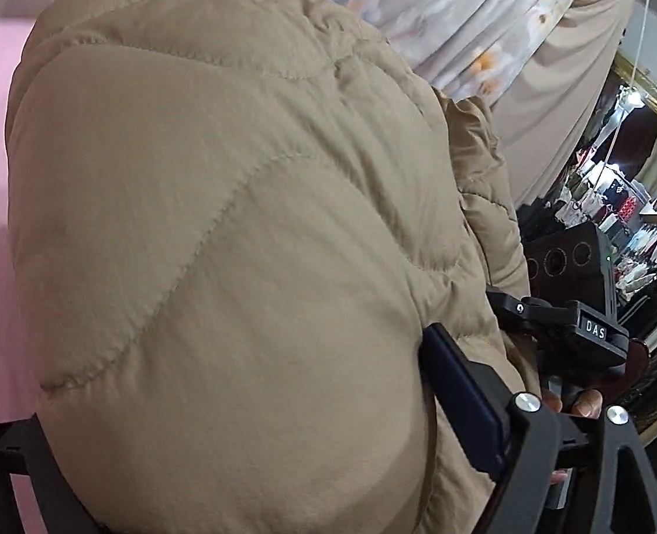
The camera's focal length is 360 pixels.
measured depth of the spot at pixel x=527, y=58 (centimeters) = 83.3
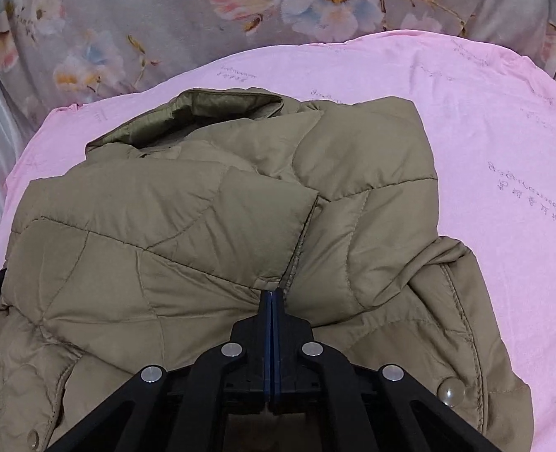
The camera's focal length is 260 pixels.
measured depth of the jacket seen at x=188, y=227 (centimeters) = 13.0
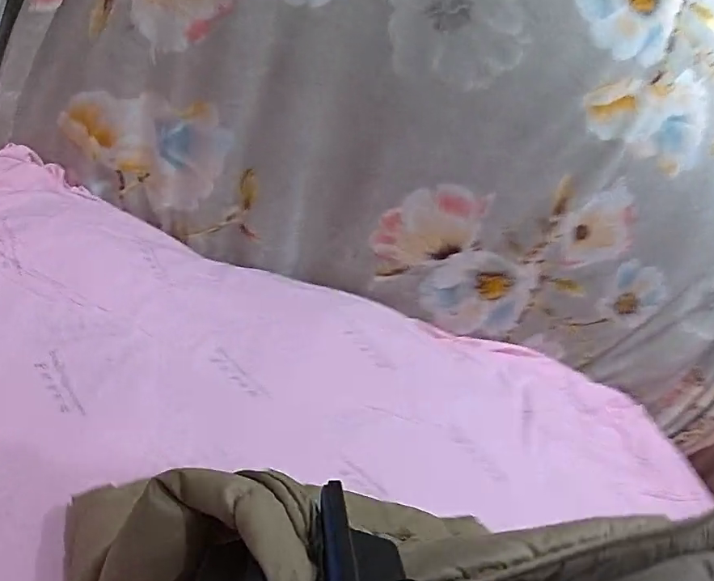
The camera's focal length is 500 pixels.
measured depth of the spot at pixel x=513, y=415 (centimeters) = 79.0
